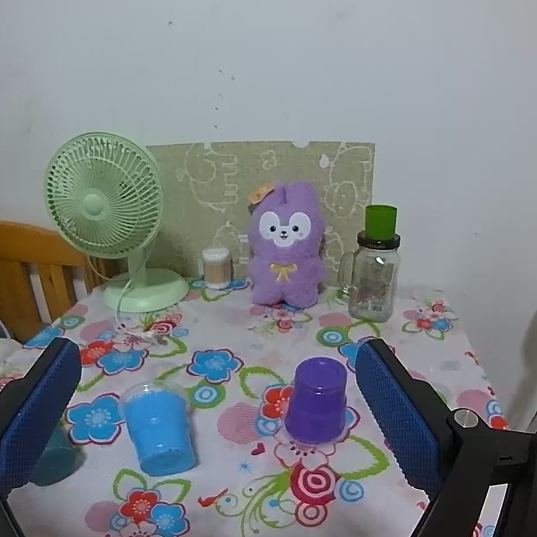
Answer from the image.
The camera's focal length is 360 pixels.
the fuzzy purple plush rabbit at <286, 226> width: 12 cm
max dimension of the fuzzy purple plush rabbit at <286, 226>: 22 cm
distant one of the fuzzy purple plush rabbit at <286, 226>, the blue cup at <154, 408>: the fuzzy purple plush rabbit
